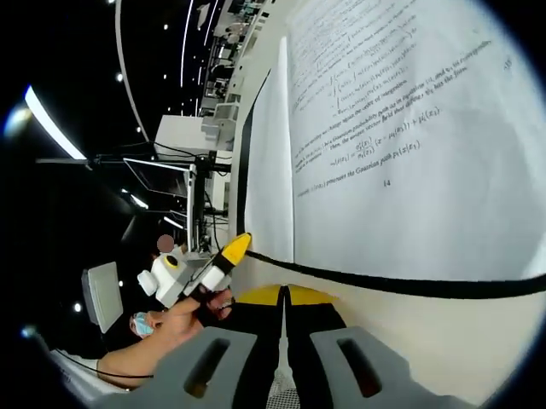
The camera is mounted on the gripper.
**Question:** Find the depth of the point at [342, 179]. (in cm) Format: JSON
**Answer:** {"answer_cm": 8.2}

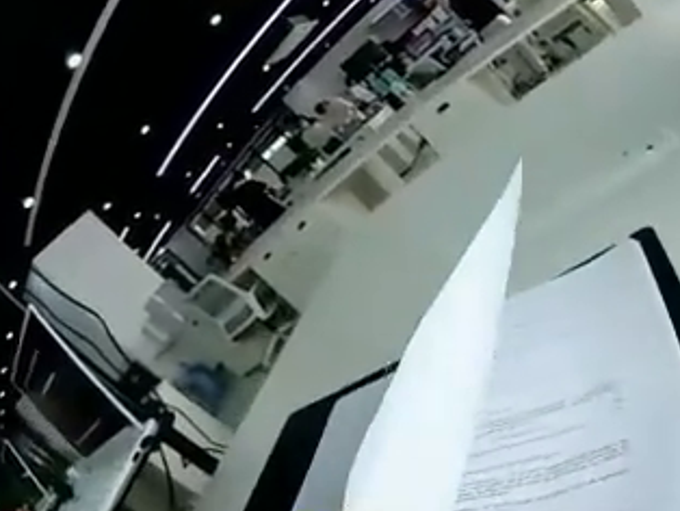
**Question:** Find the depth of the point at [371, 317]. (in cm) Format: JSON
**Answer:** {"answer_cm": 64.2}

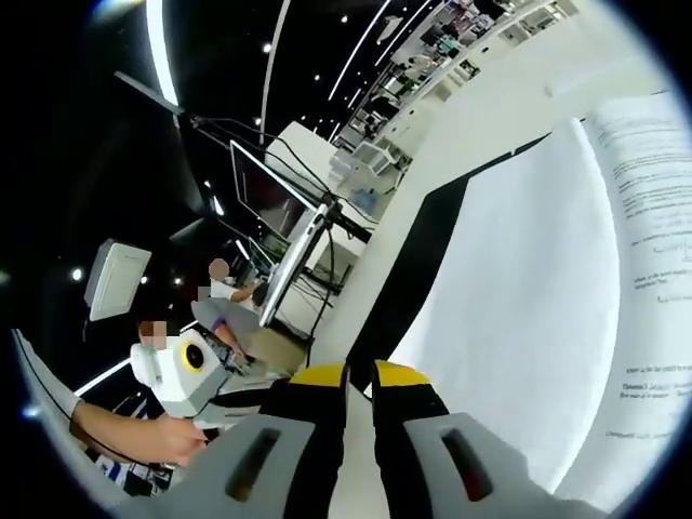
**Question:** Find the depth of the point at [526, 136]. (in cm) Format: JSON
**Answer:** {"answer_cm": 19.6}

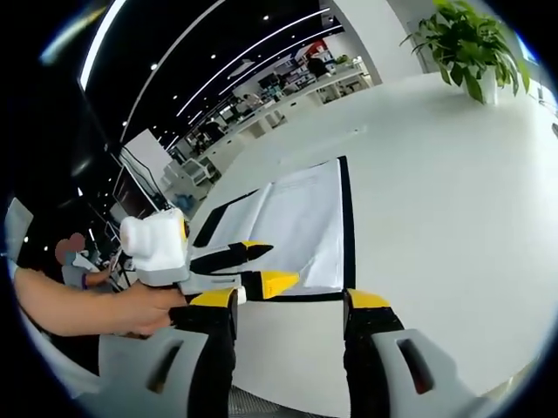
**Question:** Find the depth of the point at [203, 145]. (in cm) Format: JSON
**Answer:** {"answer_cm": 441.3}

